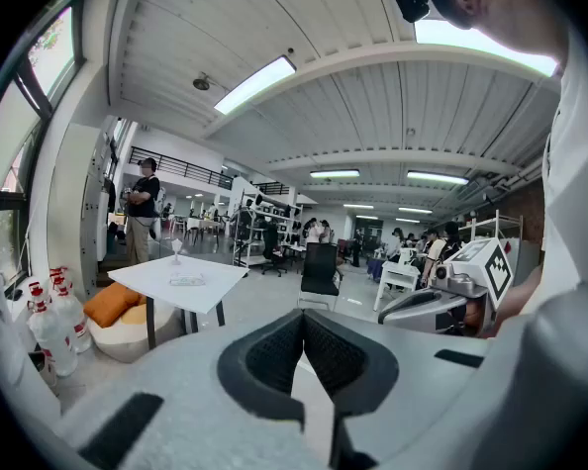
how far between the spot at pixel <302, 146> and the spot at pixel <378, 187>
(Unit: m)

2.76

distance from camera to the spot at pixel <319, 328> in m?

0.08

The spot at pixel <302, 146> vs the spot at pixel <295, 134>, which is nearer the lens?

spot at pixel <295, 134>

quick check: the spot at pixel <414, 205> or the spot at pixel <341, 323> closer to cam?

spot at pixel <341, 323>

Distance of the spot at pixel <282, 286> from the lens in m?

2.91

I need to know if the spot at pixel <378, 187> is closer than 2 m to the camera. Answer yes or no.

No.

How far off is the spot at pixel <414, 205> from the spot at pixel <341, 323> in m?

6.14

